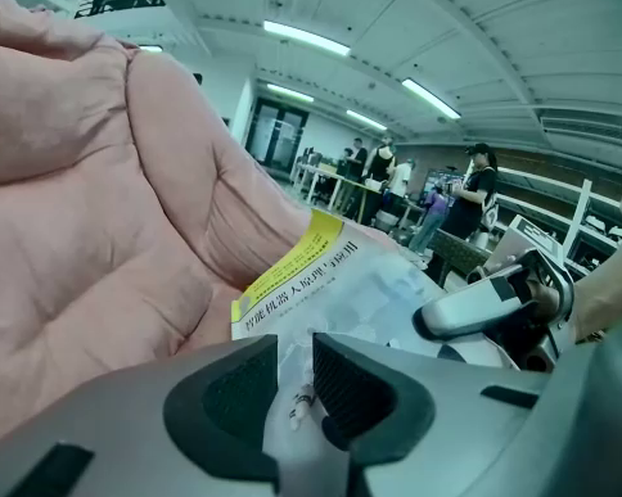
Estimate how far from the lens the surface at [192, 292] is. Roughly is fine.
=> It's about 10 inches away.
which is deeper the surface at [446, 95] or the surface at [165, 276]
=> It's the surface at [446, 95].
which of the surface at [324, 73] and the surface at [190, 130] does the camera see from farther away
=> The surface at [324, 73] sits farther back.
